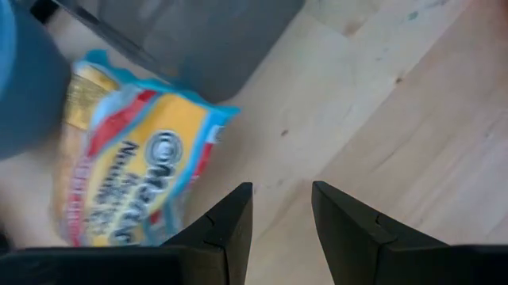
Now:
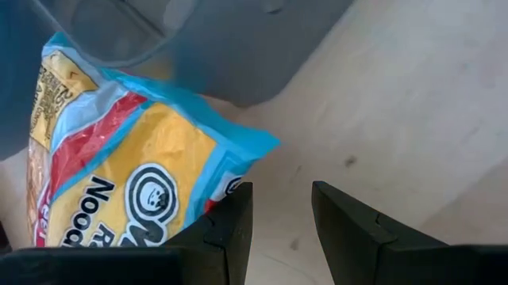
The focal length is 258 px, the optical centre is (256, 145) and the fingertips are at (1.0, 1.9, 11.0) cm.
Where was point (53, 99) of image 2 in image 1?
[89, 95]
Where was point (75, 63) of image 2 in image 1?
[103, 73]
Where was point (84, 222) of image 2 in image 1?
[116, 172]
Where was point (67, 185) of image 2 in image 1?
[104, 148]
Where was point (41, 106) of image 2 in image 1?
[76, 101]
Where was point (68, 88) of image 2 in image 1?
[102, 87]
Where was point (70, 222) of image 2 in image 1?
[106, 173]
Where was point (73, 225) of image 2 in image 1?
[108, 174]
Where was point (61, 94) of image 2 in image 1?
[96, 92]
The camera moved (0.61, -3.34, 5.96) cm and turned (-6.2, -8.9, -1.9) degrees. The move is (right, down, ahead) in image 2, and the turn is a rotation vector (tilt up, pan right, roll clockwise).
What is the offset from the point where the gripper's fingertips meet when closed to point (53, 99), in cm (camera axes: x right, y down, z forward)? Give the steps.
Match in image 1: (89, 95)
Lens distortion: small
Corrected for the turn = (89, 95) rotated by (6.2, 8.9, 1.9) degrees = (140, 66)
Parallax in x = 140 − 53 = 87 px
Pixels from centre = 140 − 256 = -116 px
Depth = (focal length × move right − pixels from centre × move ahead) / parallax = (258 × 0.61 − (-116) × 5.96) / 87 = (157.38 − (-691.36)) / 87 = 848.74 / 87 = 9.8 cm
Right of the camera = (x − centre x) × depth / focal length = (53 − 256) × 9.8 / 258 = -7.7 cm
Down from the camera = (y − centre y) × depth / focal length = (99 − 145) × 9.8 / 258 = -1.7 cm
From the fingertips = (right, down, depth) − fingertips = (-7.7, -1.7, 9.8) − (1.0, 1.9, 11.0) = (-8.7, -3.6, -1.2) cm
Between the fingers? no
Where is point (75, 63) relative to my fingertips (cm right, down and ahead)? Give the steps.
Match in image 1: (103, 73)
Lens distortion: small
Corrected for the turn = (103, 73) rotated by (6.2, 8.9, 1.9) degrees = (151, 44)
Parallax in x = 151 − 75 = 76 px
Pixels from centre = 151 − 256 = -105 px
Depth = (focal length × move right − pixels from centre × move ahead) / parallax = (258 × 0.61 − (-105) × 5.96) / 76 = (157.38 − (-625.8)) / 76 = 783.18 / 76 = 10.3 cm
Right of the camera = (x − centre x) × depth / focal length = (75 − 256) × 10.3 / 258 = -7.2 cm
Down from the camera = (y − centre y) × depth / focal length = (63 − 145) × 10.3 / 258 = -3.3 cm
From the fingertips = (right, down, depth) − fingertips = (-7.2, -3.3, 10.3) − (1.0, 1.9, 11.0) = (-8.2, -5.2, -0.7) cm
Between the fingers? no
